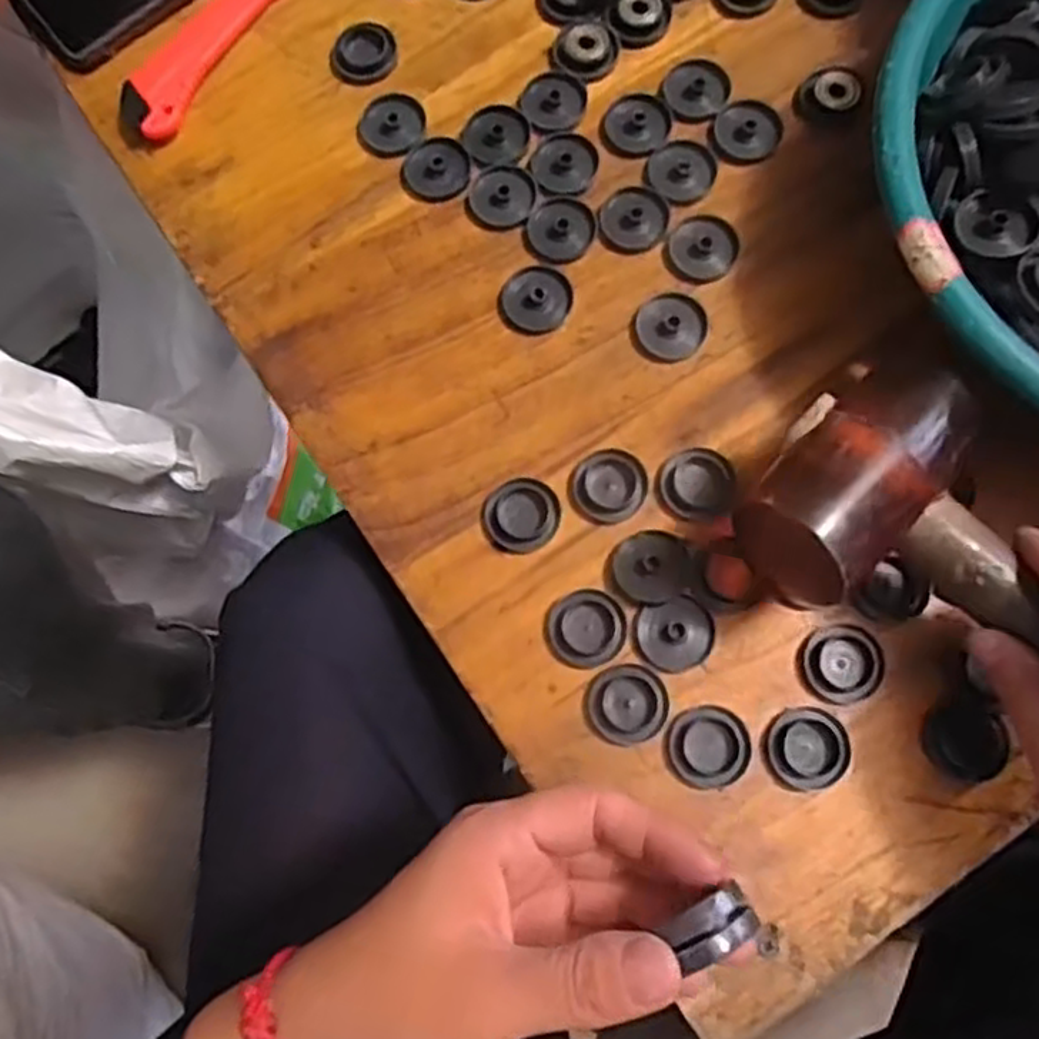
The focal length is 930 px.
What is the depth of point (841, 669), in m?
0.382
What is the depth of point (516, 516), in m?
0.410
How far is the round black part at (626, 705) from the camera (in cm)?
38.9
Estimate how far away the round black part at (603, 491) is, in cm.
41.5
